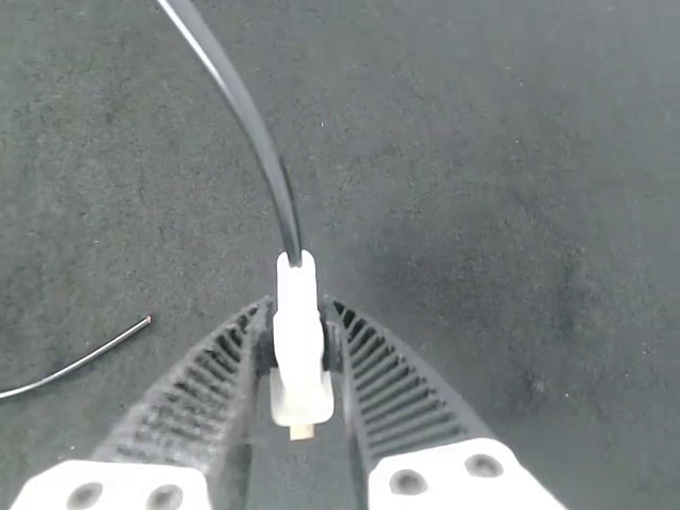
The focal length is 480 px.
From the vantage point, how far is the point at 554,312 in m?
0.222

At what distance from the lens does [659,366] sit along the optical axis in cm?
22.1

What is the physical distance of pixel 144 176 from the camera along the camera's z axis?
0.707 ft

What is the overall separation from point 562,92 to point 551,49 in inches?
1.00

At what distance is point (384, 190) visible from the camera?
0.743 ft

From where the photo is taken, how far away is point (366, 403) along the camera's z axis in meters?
0.093

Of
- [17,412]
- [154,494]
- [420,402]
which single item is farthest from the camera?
[17,412]

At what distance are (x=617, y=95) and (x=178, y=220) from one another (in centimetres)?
23.1

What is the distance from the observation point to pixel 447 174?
9.14 inches

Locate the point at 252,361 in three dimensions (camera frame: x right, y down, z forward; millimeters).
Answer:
(-19, 24, 108)

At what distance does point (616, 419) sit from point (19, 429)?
24.7cm

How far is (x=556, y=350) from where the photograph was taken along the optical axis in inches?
8.56

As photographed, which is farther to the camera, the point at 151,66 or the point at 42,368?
the point at 151,66

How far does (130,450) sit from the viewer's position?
8.1cm

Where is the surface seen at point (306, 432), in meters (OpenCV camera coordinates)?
(-0.009, 0.048, 0.130)

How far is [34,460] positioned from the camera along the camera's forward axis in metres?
0.184

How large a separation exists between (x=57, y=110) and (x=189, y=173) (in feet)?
0.213

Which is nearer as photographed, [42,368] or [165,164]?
[42,368]

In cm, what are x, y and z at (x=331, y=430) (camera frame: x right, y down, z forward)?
(-0.3, 7.2, 19.9)

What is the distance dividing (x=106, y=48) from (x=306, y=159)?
107 mm

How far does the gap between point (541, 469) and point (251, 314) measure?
0.509 ft

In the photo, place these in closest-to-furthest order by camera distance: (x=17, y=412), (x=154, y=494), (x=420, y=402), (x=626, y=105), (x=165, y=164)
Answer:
(x=154, y=494) → (x=420, y=402) → (x=17, y=412) → (x=165, y=164) → (x=626, y=105)

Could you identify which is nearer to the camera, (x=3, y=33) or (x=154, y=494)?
(x=154, y=494)
